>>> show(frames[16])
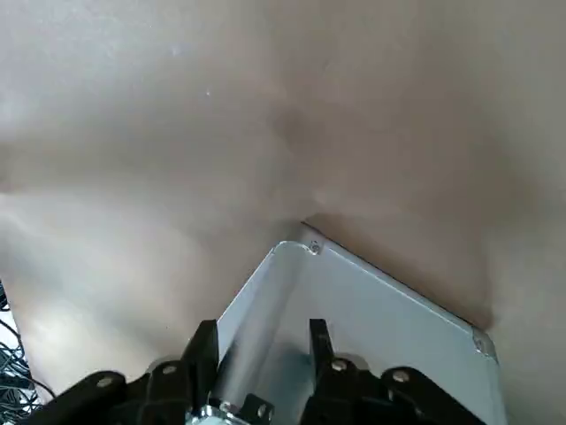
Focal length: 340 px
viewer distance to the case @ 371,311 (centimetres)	19
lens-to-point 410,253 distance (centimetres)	21
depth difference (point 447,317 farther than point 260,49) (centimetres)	5
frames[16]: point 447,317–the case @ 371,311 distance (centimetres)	6
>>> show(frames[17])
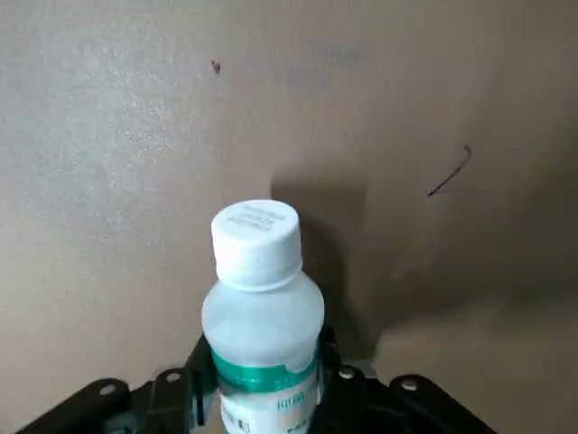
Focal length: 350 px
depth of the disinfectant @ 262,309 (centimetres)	11
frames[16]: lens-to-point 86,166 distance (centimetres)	25
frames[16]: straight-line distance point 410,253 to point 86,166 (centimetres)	24
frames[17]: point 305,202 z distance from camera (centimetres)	13
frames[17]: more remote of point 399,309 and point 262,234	point 399,309
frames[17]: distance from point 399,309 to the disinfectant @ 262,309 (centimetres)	7
